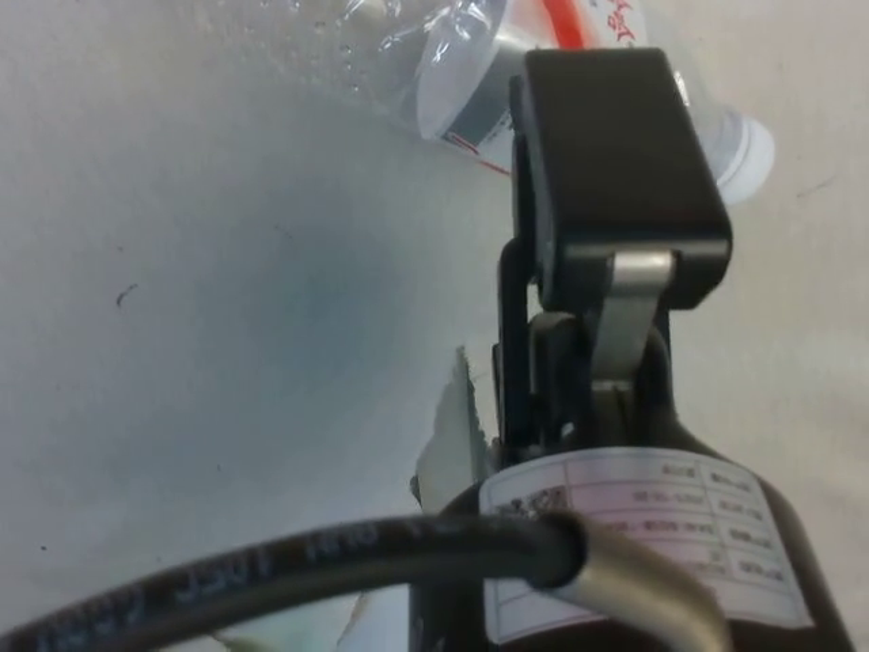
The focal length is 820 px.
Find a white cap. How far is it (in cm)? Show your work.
Pixel: (747, 175)
Opposite edges: (733, 203), (764, 127)
Size in pixels = √((764 − 733)² + (203 − 127)²) = 82 px
Actual size ≈ 2.8 cm
Depth = focal length × actual size / size in pixels = 820 × 2.8 / 82 = 28.0 cm
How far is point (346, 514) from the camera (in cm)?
48.9
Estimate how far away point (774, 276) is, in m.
0.387
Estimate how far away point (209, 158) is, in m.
0.321
